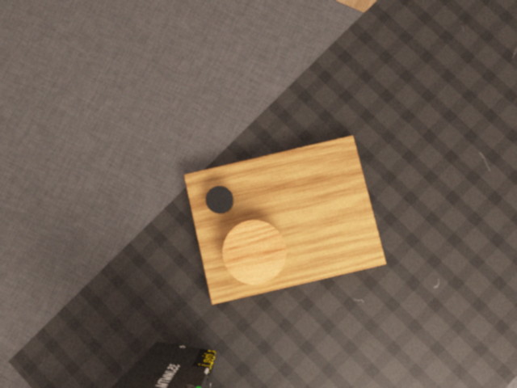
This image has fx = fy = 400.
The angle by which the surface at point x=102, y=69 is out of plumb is 90°.
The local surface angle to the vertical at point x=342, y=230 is 90°.
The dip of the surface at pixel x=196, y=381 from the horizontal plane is 90°.
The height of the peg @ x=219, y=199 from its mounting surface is 0.008 metres.
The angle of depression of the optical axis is 85°.
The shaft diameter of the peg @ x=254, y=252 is 0.044 metres.
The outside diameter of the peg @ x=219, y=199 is 0.020 metres.
